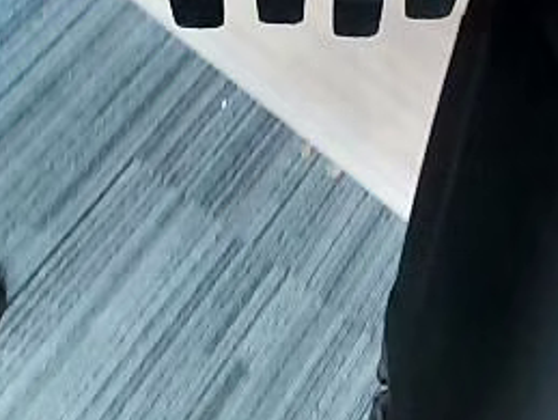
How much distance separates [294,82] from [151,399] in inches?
12.43

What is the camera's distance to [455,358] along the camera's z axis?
0.205ft

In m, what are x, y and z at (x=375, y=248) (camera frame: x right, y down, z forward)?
(0.102, 0.039, 0.682)

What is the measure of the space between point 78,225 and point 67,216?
1.2cm

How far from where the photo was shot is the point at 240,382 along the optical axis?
0.631m

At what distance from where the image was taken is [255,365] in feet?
2.088

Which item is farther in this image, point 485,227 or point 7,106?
point 7,106

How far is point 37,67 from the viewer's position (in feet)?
1.984

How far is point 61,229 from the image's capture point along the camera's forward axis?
1.965 ft

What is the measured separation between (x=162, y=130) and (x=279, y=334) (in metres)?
0.227

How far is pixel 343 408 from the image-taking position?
65.6 centimetres

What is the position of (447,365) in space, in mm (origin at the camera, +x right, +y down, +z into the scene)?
(16, 15, 64)

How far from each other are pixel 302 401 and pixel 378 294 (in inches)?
5.03

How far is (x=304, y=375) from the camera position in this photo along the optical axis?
2.130 feet

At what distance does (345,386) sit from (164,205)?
0.250 metres

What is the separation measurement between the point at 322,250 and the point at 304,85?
0.169 m

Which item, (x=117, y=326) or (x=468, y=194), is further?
(x=117, y=326)

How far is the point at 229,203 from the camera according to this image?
25.31 inches

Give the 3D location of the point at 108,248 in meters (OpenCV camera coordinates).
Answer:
(-0.153, 0.033, 0.609)

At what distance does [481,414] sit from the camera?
0.062 metres

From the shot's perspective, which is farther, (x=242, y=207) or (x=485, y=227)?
(x=242, y=207)
